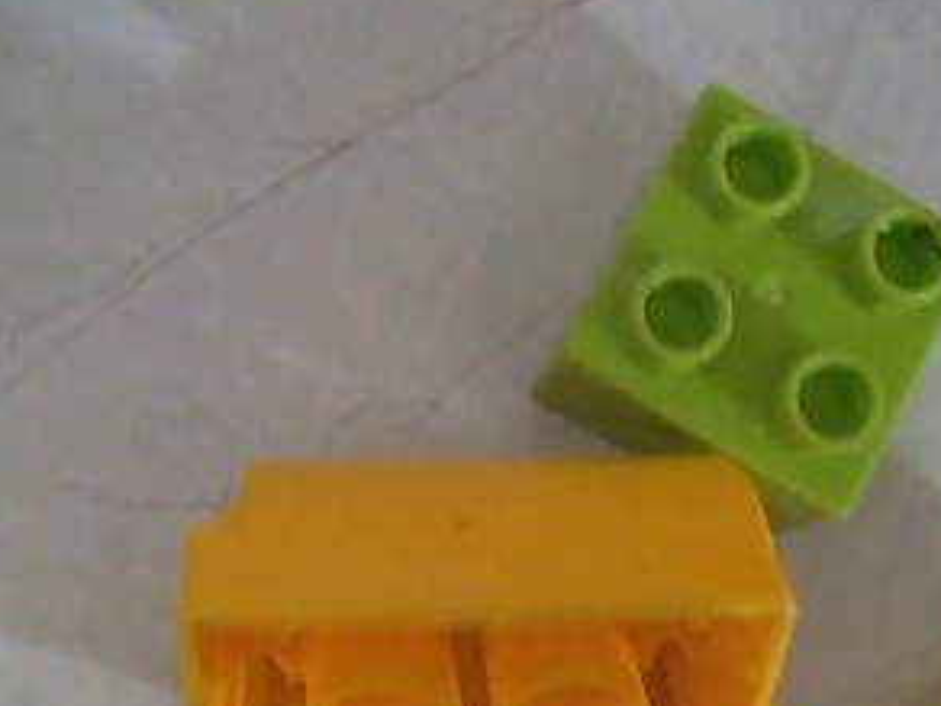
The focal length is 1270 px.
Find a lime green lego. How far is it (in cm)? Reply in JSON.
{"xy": [758, 327], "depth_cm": 11.9}
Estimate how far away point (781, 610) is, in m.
0.10
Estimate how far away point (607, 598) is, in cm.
9.9
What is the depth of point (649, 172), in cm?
14.0
